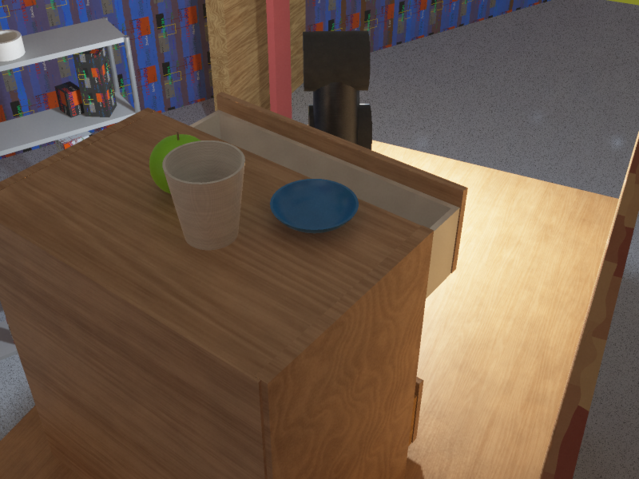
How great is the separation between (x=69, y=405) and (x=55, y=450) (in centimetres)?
18.9

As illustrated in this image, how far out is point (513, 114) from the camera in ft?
12.35

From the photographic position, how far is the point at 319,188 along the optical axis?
3.065 feet

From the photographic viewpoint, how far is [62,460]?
121.1 centimetres

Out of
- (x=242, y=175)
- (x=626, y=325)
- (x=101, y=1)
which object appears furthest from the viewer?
(x=101, y=1)

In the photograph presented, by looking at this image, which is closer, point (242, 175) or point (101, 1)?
point (242, 175)

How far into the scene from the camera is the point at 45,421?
3.829 ft

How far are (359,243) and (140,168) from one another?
0.32 metres

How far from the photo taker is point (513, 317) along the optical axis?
1482 mm

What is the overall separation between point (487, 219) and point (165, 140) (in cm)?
99.3

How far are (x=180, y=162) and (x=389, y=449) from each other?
19.69 inches

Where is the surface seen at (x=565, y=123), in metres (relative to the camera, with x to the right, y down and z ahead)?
(1.177, -0.555, 3.697)

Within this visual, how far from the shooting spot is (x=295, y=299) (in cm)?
79.7

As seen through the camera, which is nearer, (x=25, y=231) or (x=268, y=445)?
(x=268, y=445)

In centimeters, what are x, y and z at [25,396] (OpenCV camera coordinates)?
(-89.7, 47.8, 235.7)

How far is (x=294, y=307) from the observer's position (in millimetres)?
787

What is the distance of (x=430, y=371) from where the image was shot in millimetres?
1372
